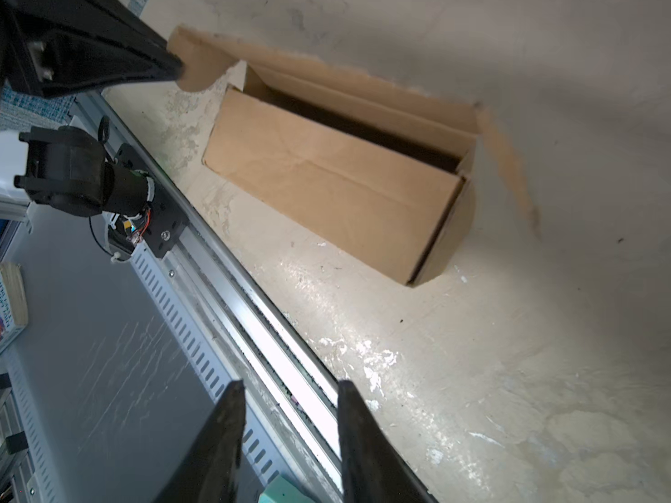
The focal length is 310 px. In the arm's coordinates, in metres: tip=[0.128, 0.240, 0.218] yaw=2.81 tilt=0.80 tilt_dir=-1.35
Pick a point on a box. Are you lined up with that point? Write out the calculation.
Box: pixel (347, 150)
Where the gripper would land if lowered straight down: (399, 328)
Gap right in the picture ≈ 0.006 m (measured in the arm's xy plane; from this camera angle, the point appears left of the landing spot)
Gap up in the picture ≈ 0.095 m
Picture right, in the arm's axes = (cos(yaw), sin(yaw)) = (cos(2.81), sin(2.81)) = (-0.946, 0.326)
Picture up, in the arm's axes = (-sin(yaw), cos(yaw)) = (-0.326, -0.946)
Move = gap right × picture right + gap up × picture up = 0.006 × (-0.946, 0.326) + 0.095 × (-0.326, -0.946) = (-0.037, -0.088) m
New position = tip + move = (0.128, 0.240) + (-0.037, -0.088) = (0.091, 0.152) m
Distance to move = √((-0.037)² + (-0.088)²) = 0.095 m
Lined up (within 0.02 m)? 0.095 ≥ 0.02, so no
